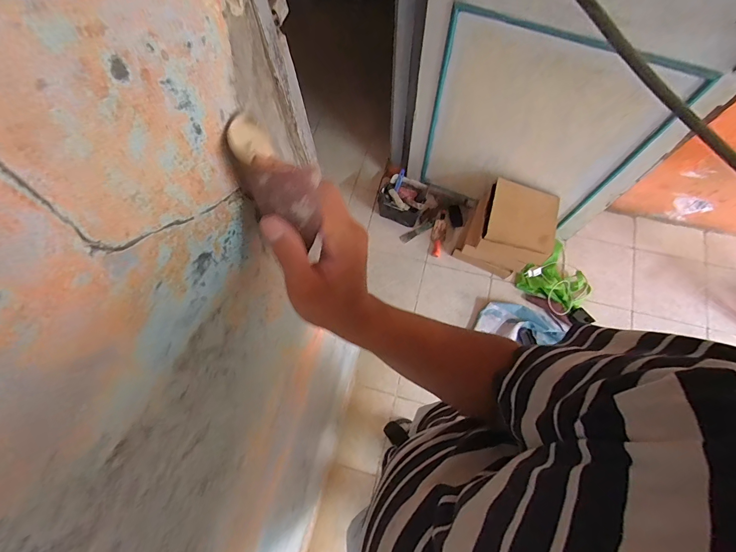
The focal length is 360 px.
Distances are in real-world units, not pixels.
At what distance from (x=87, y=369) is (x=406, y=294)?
5.245ft

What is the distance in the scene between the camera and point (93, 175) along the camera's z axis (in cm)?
14.7

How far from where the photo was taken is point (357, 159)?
189.2 cm

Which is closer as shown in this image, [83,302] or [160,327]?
[83,302]

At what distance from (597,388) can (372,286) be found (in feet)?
5.12

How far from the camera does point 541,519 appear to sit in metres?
0.21

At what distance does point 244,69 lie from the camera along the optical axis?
0.23 meters

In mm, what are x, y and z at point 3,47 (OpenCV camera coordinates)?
(-110, -69, 108)

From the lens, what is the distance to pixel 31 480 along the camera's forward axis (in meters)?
0.15

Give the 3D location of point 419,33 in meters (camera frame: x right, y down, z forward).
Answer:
(0.155, -0.736, 1.087)

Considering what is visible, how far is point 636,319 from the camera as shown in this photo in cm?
171.1

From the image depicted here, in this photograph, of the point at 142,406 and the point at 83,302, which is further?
the point at 142,406

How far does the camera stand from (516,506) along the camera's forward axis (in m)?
0.23

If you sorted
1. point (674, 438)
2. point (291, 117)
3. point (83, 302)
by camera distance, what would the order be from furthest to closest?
1. point (291, 117)
2. point (674, 438)
3. point (83, 302)

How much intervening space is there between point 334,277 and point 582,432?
0.20 m

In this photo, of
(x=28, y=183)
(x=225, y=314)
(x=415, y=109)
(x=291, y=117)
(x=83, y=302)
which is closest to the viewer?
(x=28, y=183)

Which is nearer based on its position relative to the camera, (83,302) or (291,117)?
(83,302)

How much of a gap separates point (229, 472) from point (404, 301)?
139.8 centimetres

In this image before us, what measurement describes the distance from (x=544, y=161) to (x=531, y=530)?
141.1cm

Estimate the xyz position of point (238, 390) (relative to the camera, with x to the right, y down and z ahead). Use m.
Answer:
(-0.129, 0.114, 0.357)

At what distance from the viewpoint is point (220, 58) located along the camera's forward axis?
0.675ft

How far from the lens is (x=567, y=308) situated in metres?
1.58

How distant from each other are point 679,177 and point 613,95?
0.74 meters
